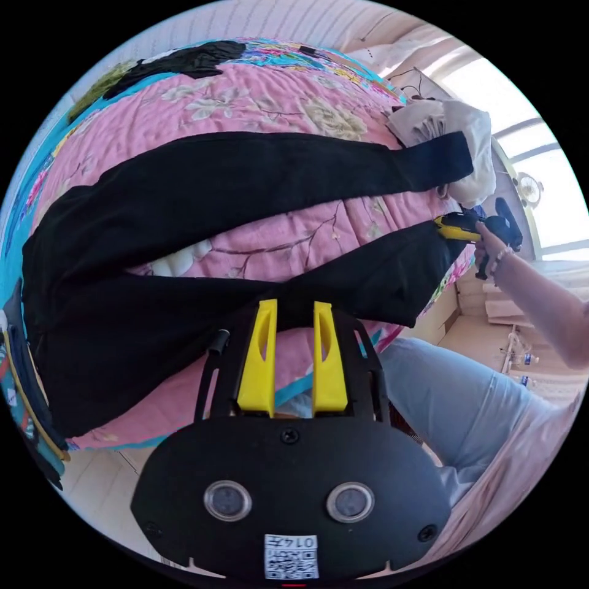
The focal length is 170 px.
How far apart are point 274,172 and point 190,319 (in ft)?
0.718

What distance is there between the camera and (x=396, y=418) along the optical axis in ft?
1.051

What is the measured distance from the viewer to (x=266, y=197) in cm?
19.6

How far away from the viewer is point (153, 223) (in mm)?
143

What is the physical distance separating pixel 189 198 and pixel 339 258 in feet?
0.675

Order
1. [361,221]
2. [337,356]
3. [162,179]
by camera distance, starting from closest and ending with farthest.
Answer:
1. [337,356]
2. [162,179]
3. [361,221]

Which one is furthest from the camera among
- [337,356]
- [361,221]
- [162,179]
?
[361,221]

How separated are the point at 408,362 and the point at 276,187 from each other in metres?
0.455

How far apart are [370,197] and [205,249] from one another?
11.18 inches

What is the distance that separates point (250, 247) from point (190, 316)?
0.348ft

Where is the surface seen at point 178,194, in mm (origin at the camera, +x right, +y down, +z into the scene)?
(-143, -125, 153)

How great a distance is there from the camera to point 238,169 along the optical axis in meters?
0.182

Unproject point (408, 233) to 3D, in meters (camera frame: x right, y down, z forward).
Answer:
(0.212, -0.126, 0.277)

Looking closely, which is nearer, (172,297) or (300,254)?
(172,297)

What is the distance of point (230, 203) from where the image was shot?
0.587 ft

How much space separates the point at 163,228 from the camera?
0.149 metres

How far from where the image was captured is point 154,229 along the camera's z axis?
144mm

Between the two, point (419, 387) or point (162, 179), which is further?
point (419, 387)

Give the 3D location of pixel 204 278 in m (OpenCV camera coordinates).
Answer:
(-0.104, -0.023, 0.174)

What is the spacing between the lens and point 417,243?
27.4 centimetres

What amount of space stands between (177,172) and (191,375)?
25.5 centimetres

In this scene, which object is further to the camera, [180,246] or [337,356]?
[180,246]

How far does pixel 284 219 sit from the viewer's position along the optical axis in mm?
210
